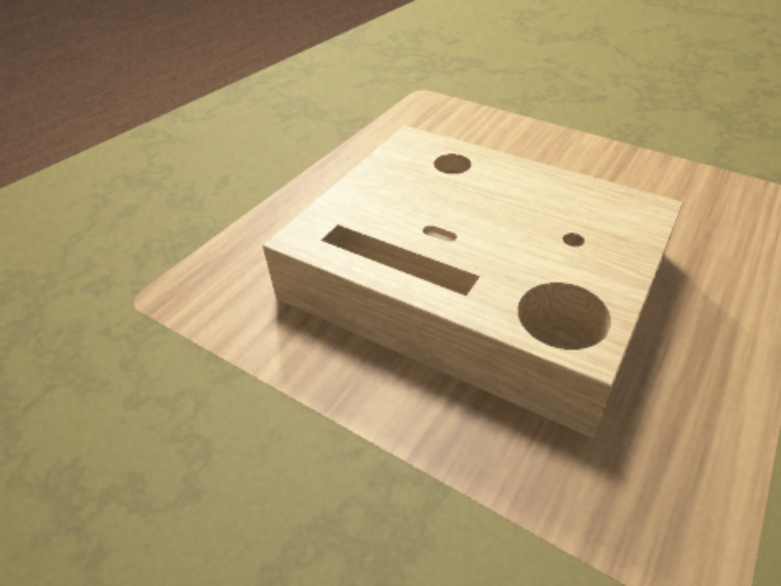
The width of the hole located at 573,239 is 12 mm.
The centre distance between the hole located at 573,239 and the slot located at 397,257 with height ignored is 94 mm.
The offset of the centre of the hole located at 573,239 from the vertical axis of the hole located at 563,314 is 56 mm.
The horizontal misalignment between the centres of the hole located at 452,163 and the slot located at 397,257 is 95 mm.
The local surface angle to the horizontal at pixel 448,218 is 0°.
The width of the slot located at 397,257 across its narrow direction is 16 mm.
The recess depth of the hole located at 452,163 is 13 mm.
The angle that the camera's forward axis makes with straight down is 45°.
